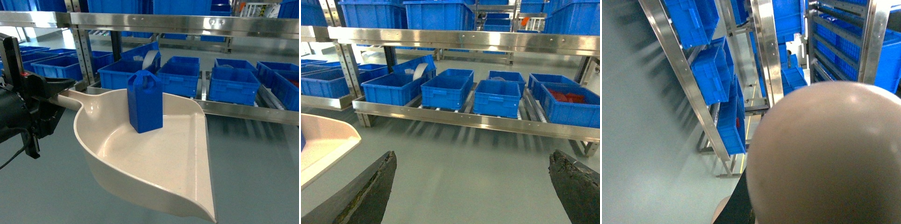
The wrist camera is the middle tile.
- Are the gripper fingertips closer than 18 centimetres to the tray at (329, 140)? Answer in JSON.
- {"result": false}
